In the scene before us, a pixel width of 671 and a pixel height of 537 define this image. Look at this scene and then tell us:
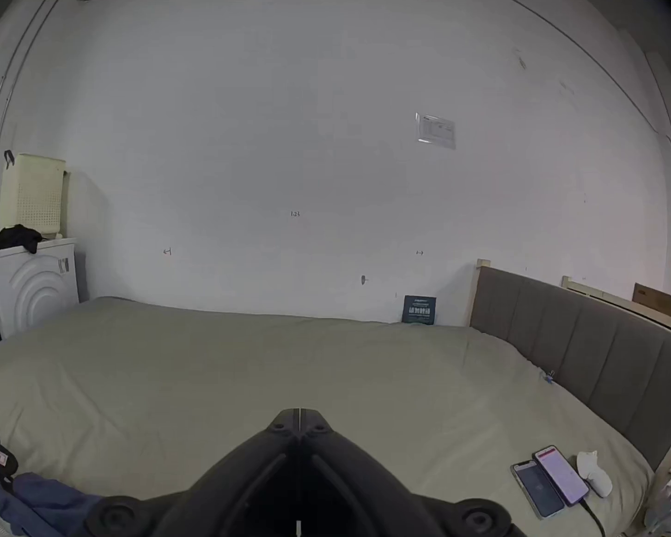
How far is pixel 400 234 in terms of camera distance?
48.57 inches

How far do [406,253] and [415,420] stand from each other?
0.86 meters

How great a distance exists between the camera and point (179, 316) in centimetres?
96.4

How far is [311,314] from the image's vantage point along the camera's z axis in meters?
1.24

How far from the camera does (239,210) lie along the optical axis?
115.1 centimetres

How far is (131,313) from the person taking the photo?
903 mm

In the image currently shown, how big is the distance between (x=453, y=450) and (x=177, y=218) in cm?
138.1

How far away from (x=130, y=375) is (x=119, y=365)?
7.4 cm

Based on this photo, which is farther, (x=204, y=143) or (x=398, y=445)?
(x=204, y=143)

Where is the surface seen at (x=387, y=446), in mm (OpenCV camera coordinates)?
(108, 331, 416)

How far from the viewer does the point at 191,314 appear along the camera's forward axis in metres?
1.01

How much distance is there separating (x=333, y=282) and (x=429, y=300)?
0.50m

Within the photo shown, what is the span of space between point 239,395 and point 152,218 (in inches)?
42.47

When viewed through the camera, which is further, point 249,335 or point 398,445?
point 249,335

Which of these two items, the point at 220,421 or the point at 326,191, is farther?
the point at 326,191

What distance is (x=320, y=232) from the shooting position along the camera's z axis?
119.8 centimetres

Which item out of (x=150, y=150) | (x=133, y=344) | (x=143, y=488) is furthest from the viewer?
(x=150, y=150)

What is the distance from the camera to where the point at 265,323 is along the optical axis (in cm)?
101.9

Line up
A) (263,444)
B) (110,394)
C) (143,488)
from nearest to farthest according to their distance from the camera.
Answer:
(263,444), (143,488), (110,394)

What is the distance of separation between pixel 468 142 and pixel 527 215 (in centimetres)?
54.3

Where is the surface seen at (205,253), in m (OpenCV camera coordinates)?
(-0.616, -0.081, 1.156)

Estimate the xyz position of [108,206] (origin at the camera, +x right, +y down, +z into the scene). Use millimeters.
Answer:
(-1233, -389, 1065)

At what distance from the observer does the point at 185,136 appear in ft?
3.53
